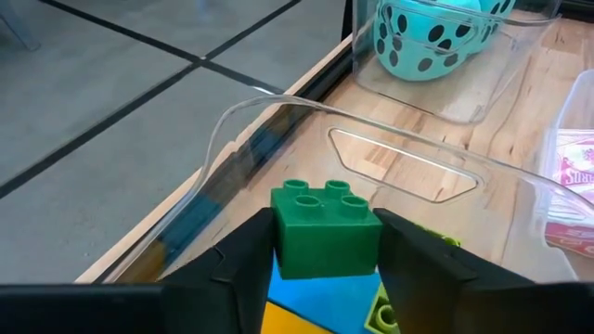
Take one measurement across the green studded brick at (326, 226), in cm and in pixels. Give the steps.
True size ≈ 3.3 cm
Opposite edges: (324, 185), (330, 277)
Size in the image = √((330 - 324)² + (277 - 185)²) = 92 px
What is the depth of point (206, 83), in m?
1.88
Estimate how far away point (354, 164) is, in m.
0.27
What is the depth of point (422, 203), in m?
0.24
